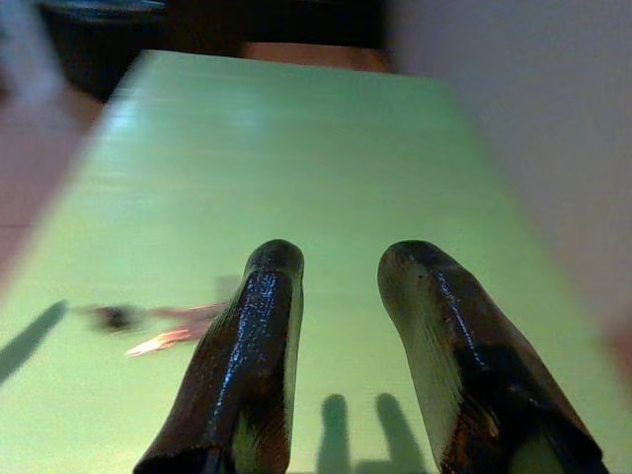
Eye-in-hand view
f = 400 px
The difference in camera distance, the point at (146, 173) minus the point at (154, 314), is twelve centimetres.
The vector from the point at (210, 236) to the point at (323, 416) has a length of eighteen centimetres.
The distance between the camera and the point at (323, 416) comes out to twenty-five centimetres.
